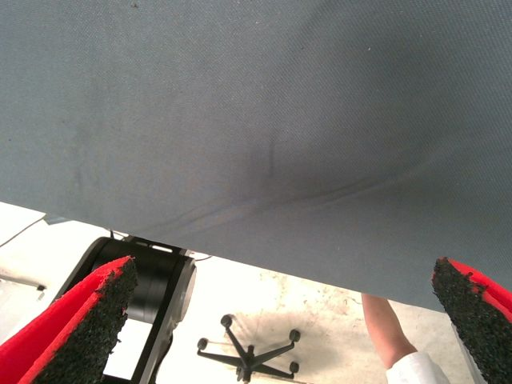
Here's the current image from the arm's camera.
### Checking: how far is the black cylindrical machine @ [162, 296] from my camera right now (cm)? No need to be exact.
47 centimetres.

